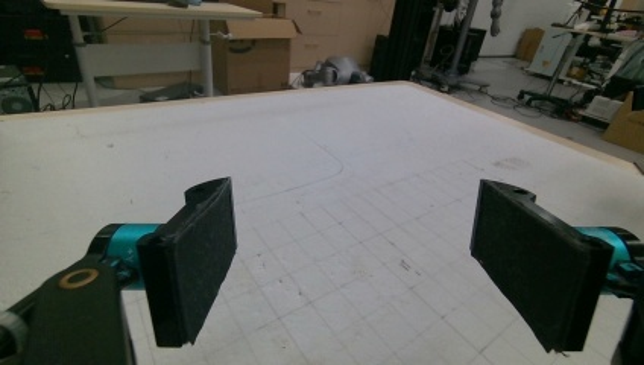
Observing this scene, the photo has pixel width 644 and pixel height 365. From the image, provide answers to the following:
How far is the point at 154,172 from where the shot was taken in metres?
0.280

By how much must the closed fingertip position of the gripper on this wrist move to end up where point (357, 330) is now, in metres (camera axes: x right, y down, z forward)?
(0.009, 0.071, 0.061)

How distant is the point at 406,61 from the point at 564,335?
1.492 meters

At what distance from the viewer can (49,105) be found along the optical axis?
1716 mm

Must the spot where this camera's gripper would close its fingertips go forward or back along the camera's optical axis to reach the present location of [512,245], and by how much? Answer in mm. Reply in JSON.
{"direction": "back", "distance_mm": 29}

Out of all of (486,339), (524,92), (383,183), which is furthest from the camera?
(524,92)

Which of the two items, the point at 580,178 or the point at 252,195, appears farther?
the point at 580,178

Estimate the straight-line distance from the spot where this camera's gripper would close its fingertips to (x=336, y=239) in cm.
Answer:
12.5

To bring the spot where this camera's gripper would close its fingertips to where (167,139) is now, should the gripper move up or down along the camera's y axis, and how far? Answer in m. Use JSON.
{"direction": "up", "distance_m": 0.052}

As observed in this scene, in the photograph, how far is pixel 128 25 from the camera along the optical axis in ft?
6.342

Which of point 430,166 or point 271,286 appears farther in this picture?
point 430,166

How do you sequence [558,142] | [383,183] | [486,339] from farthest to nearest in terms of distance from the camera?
[558,142] > [383,183] > [486,339]

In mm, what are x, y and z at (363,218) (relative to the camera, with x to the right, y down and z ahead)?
(33, 28, 260)

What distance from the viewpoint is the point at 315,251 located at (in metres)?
0.222

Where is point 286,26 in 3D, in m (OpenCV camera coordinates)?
(-0.254, -1.103, 2.327)

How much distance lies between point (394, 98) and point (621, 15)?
409.5 centimetres

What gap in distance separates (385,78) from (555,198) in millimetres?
1236

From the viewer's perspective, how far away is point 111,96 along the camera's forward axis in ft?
6.935

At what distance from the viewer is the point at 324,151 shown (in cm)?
35.1

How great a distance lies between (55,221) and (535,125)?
3.135 m

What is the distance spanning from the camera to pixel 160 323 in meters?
0.068

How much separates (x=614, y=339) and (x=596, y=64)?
14.582 feet

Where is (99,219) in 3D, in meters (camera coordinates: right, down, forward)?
(-0.152, 0.025, 0.224)

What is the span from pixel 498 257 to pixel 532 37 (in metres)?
6.064

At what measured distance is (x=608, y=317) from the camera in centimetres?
20.2

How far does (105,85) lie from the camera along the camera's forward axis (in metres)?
2.270

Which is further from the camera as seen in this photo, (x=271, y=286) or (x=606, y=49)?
(x=606, y=49)
